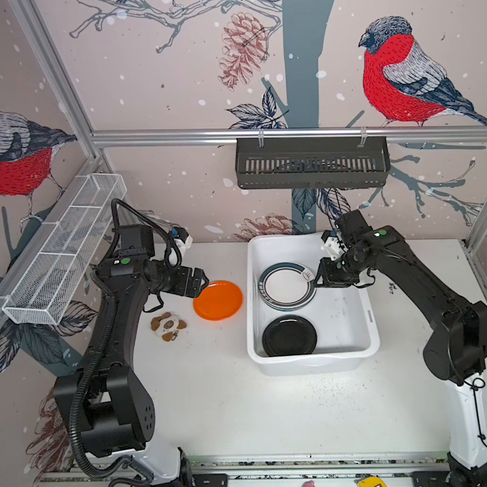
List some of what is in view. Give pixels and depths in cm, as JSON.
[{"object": "white wire mesh shelf", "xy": [94, 197], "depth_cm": 92.6}]
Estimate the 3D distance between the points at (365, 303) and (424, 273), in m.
0.296
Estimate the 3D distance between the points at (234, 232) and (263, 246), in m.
0.240
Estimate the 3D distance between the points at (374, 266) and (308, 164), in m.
0.499
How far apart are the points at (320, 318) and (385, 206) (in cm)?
44.8
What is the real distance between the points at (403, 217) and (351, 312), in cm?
41.6
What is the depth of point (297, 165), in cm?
106.9
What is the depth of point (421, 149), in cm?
100.6
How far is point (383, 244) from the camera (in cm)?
66.9
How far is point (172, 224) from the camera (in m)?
1.220
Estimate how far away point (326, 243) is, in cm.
87.1
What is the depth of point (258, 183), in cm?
93.0
